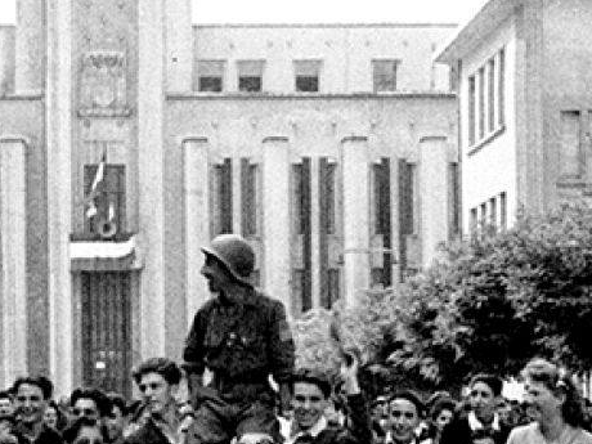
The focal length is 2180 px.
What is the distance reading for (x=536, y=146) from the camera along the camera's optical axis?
214 ft

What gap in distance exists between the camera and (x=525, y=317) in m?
39.9

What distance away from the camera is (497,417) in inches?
668

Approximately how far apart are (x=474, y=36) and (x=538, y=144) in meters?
8.28

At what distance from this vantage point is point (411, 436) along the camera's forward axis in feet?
40.5

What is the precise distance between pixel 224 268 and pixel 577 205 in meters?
30.8

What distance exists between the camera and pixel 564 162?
65054mm

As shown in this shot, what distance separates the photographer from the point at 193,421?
12.2 m

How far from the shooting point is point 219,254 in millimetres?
12322

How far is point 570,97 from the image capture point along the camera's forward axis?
65.9 meters

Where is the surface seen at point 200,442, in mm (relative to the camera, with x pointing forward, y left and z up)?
(11989, 530, -1216)

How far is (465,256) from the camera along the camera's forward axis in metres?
46.6

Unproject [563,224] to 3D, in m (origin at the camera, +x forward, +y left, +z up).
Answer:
(41.31, -5.05, -0.05)

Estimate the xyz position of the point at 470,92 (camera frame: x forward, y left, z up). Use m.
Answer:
(75.42, -6.01, 4.48)
